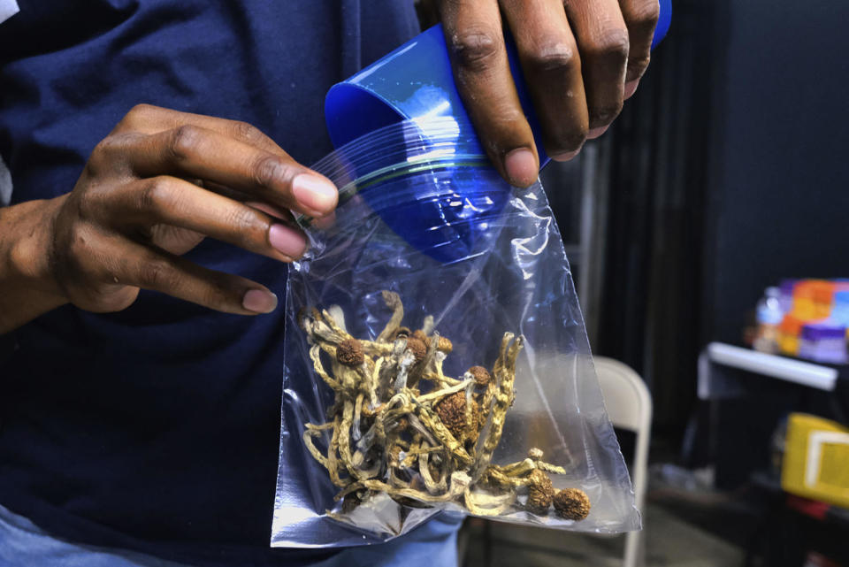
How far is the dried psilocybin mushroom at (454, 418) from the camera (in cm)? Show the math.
Edge pixels: (440, 400), (471, 435)
Real size ≈ 3.1 cm
Size in pixels = sqrt((471 - 440)^2 + (435 - 400)^2) = 47 px
Focal length ≈ 550 px
Depth = focal length * real size / size in pixels = 550 * 3.1 / 47 = 36.3 cm
